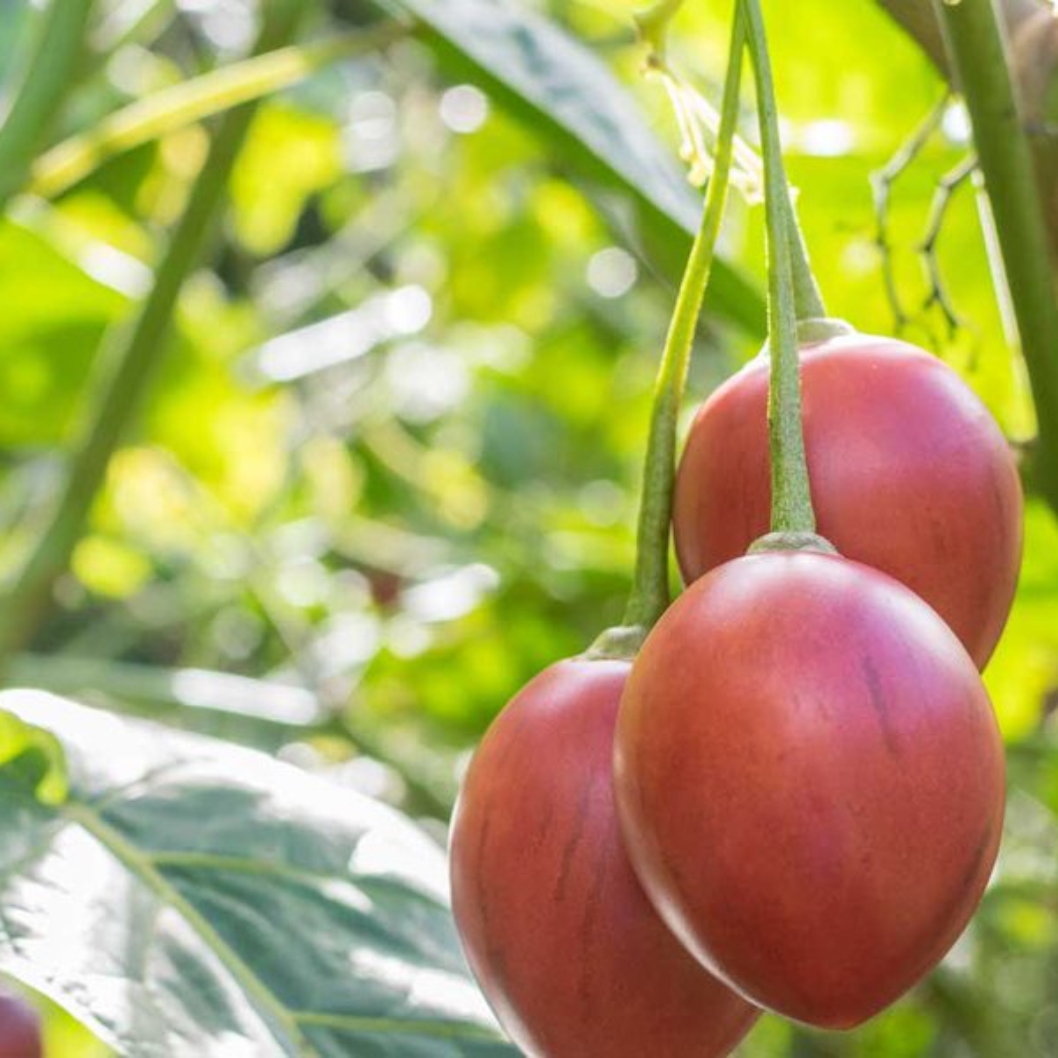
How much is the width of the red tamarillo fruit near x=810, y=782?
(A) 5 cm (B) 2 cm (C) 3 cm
(A) 5 cm
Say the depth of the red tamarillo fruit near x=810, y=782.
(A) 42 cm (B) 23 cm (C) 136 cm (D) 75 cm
(A) 42 cm
